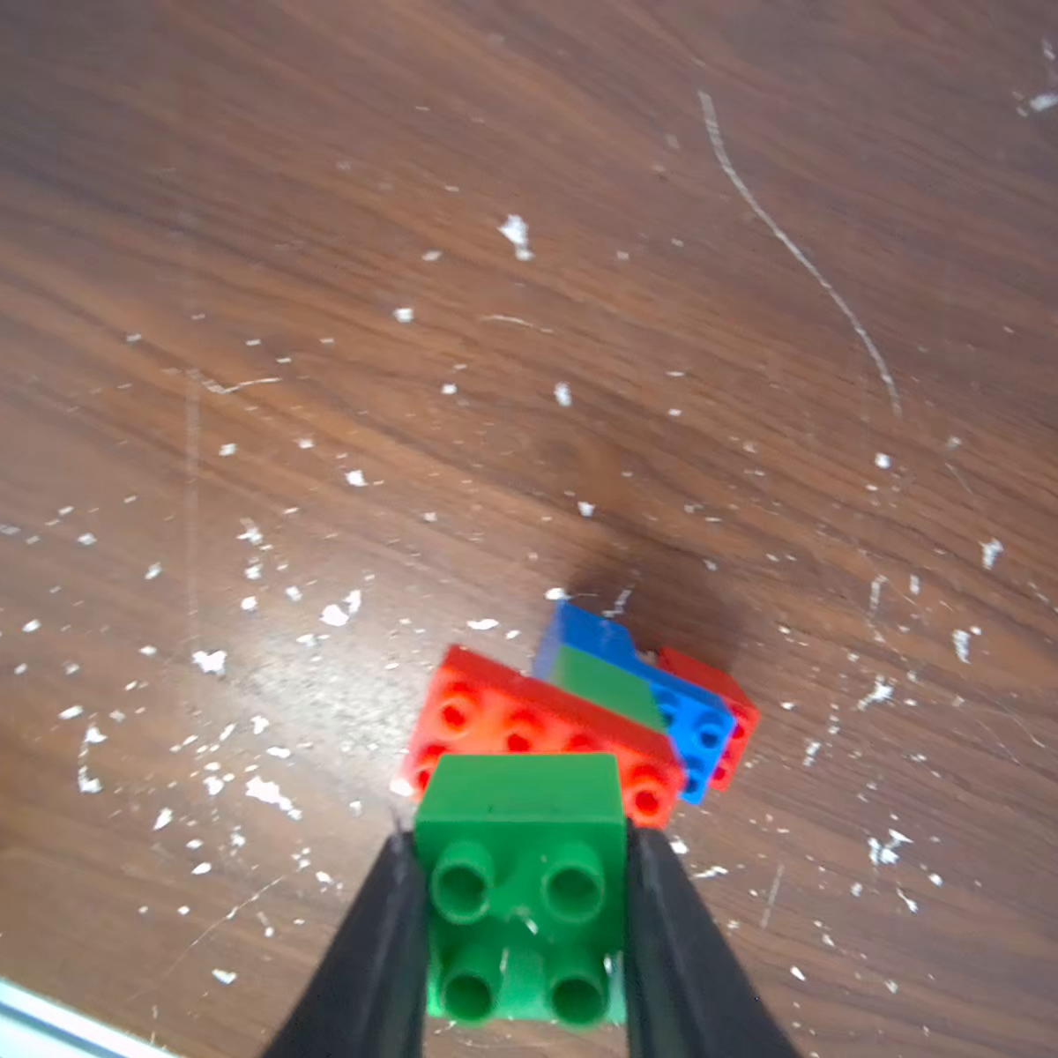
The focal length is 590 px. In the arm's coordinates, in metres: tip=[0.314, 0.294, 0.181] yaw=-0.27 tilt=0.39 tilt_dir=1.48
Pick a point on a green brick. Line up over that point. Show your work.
Green brick: at (521, 879)
Spot straight below the gripper: (511, 872)
Offset right in the picture: about 0.003 m
Offset up in the picture: about 0.006 m
Picture right, in the arm's axes = (cos(yaw), sin(yaw)) = (cos(-0.27), sin(-0.27)) = (0.964, -0.267)
Picture up, in the arm's axes = (-sin(yaw), cos(yaw)) = (0.267, 0.964)
Move = offset right * picture right + offset up * picture up = 0.003 * (0.964, -0.267) + 0.006 * (0.267, 0.964) = (0.004, 0.005) m
Goal = tip + move = (0.314, 0.294) + (0.004, 0.005) = (0.318, 0.299) m
Distance to move = sqrt(0.004^2 + 0.005^2) = 0.006 m
Lined up already (within 0.02 m)? 0.006 < 0.02, so yes
